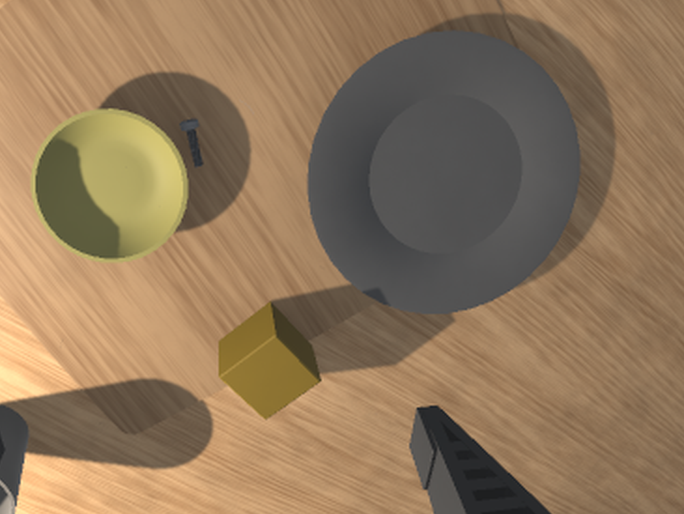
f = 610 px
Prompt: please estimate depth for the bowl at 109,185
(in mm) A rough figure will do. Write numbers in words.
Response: Three hundred fifty-seven millimetres

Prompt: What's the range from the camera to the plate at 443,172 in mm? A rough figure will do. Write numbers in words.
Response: Three hundred ninety-six millimetres

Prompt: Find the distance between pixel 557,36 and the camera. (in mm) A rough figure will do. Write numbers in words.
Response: Three hundred seventy-nine millimetres

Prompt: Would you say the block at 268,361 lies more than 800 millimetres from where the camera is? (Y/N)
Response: N

